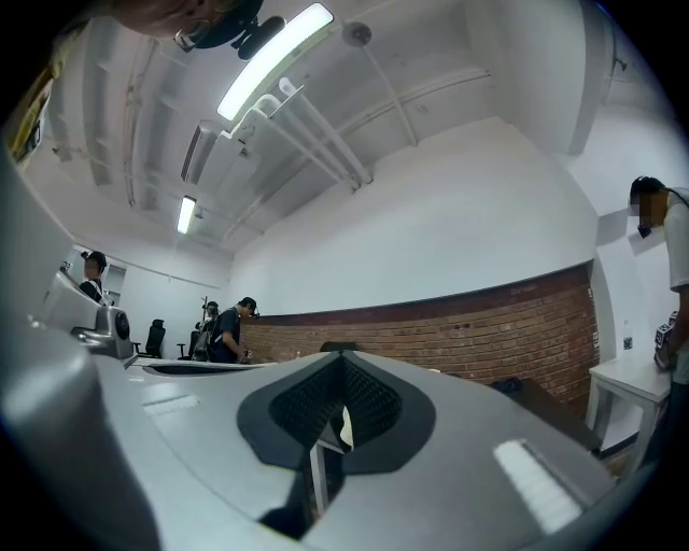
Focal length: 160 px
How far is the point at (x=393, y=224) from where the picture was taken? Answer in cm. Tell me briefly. The distance from the camera to the point at (x=393, y=224) is 140 cm.
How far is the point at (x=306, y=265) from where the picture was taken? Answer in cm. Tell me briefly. The distance from the camera to the point at (x=306, y=265) is 197 cm.
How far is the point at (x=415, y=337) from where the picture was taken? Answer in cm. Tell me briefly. The distance from the camera to the point at (x=415, y=337) is 118 cm.
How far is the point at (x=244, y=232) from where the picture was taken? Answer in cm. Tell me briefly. The distance from the camera to the point at (x=244, y=232) is 301 cm.
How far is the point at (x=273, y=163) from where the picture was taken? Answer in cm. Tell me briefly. The distance from the camera to the point at (x=273, y=163) is 176 cm.
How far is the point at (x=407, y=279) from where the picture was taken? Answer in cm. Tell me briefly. The distance from the camera to the point at (x=407, y=279) is 122 cm.
